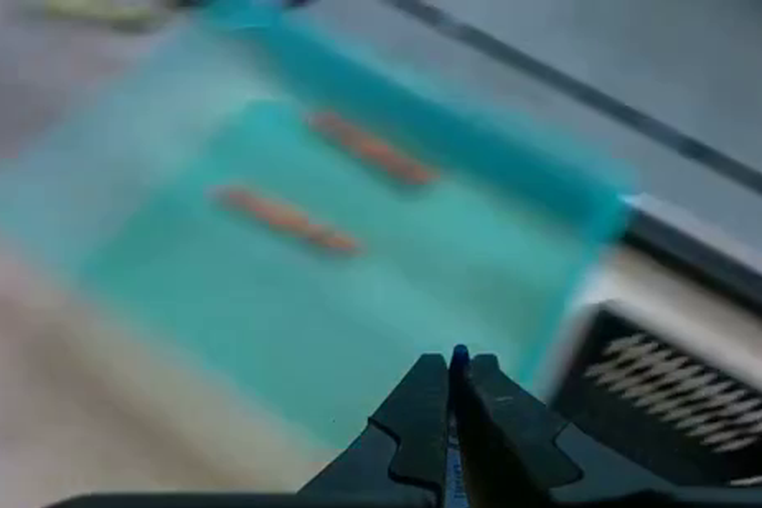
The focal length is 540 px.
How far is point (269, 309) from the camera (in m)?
0.284
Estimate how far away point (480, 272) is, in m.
0.300
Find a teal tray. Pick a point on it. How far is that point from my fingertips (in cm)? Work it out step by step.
Where the fingertips would meet: pixel (462, 384), depth: about 10.9 cm
Teal tray: pixel (309, 322), depth: about 28.2 cm
Ahead = object depth - fingertip depth = 28.2 - 10.9 = 17.3 cm
Right of the fingertips: about -6.4 cm
Down from the fingertips: about -0.3 cm
Distance = sqrt(ahead^2 + right^2 + down^2) = sqrt(17.3^2 + (-6.4)^2 + (-0.3)^2) = 18.4 cm
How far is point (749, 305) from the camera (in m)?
0.287
